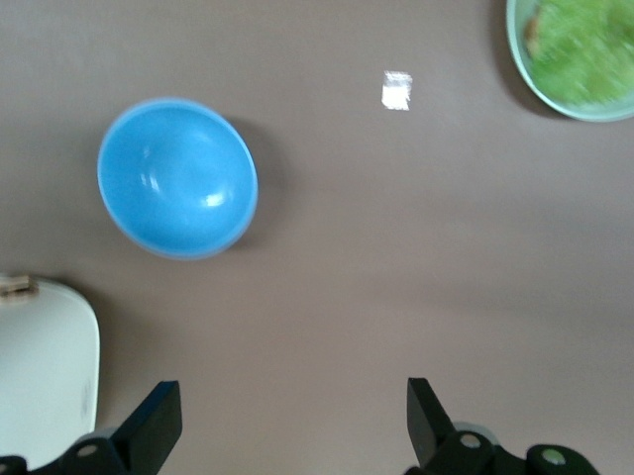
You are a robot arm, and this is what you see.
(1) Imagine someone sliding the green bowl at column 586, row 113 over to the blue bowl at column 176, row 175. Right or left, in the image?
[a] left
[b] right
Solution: [a]
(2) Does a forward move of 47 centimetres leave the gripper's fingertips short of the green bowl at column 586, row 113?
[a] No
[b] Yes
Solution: [a]
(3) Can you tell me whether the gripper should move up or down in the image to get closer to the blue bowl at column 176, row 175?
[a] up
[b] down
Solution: [a]
